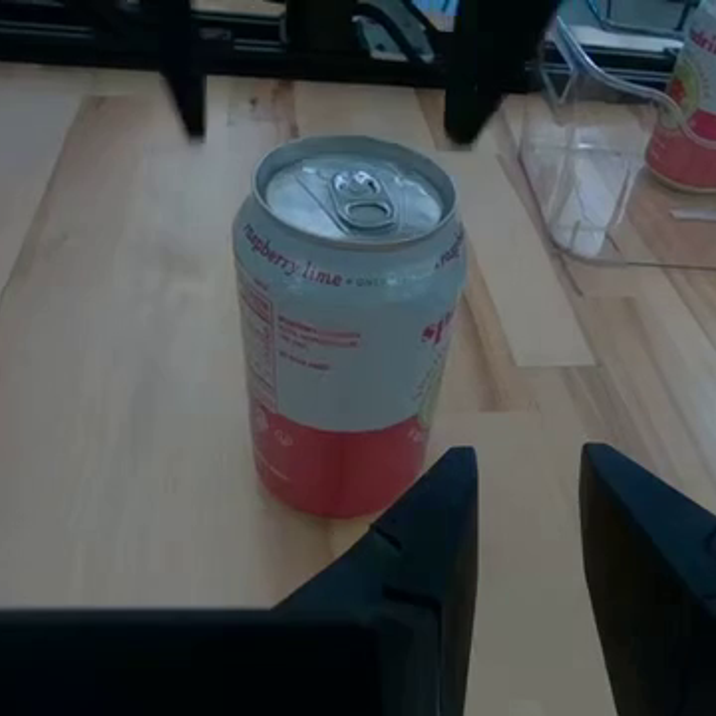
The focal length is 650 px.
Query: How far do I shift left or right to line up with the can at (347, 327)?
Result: Roughly 3.8 centimetres left for the can at (347, 327).
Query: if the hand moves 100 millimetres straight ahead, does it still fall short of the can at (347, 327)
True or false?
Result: False.
